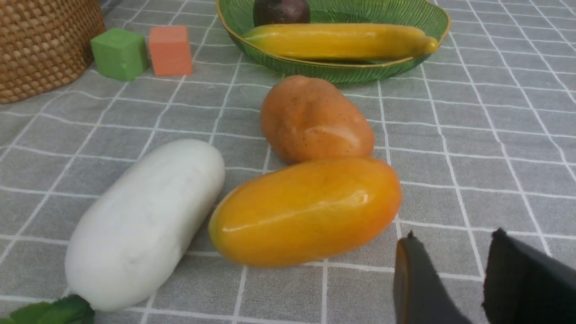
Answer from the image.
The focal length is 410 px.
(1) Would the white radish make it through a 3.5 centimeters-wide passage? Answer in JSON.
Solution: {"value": false}
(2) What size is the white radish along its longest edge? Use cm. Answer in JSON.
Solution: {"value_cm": 11.4}
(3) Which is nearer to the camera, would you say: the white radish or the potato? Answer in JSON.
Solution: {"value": "white radish"}
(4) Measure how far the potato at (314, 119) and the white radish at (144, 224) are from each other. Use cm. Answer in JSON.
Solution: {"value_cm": 12.6}
